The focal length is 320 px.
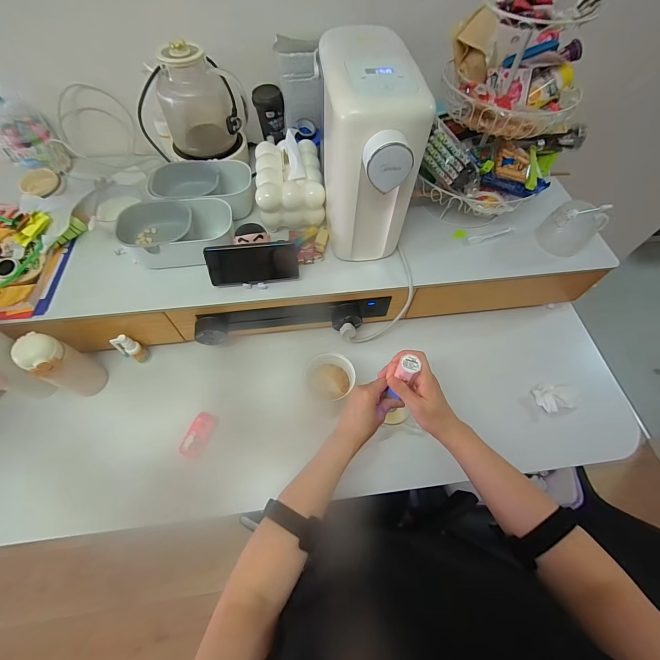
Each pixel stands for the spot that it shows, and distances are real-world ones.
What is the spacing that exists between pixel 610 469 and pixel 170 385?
182.7 centimetres

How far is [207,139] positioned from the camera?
0.720 m

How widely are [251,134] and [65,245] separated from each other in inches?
18.70

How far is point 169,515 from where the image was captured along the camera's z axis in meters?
1.143

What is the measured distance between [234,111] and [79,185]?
0.419 metres

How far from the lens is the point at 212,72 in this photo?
649 millimetres

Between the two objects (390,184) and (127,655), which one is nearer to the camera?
(390,184)

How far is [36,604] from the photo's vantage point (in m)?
1.116

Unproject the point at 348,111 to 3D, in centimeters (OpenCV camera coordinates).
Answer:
(2.4, -29.0, 42.6)

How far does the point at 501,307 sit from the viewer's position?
880 mm

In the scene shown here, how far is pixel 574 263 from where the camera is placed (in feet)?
2.227

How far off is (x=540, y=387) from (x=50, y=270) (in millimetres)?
1029

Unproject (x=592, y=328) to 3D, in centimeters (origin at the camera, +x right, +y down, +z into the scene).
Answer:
(140.6, -0.9, 171.8)

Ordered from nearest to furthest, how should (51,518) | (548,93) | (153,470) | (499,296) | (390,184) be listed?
(390,184) → (548,93) → (499,296) → (51,518) → (153,470)

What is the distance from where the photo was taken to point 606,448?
62.9 centimetres

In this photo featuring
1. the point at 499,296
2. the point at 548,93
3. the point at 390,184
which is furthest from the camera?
the point at 499,296

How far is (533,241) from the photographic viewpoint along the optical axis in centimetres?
71.0

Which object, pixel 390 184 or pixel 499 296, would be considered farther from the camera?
pixel 499 296

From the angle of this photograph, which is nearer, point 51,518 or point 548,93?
point 548,93

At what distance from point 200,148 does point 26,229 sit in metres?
0.378

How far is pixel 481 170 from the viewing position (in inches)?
23.58

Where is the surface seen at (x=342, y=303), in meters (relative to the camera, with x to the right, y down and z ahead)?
(0.028, -0.058, 0.696)

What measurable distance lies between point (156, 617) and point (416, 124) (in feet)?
4.976
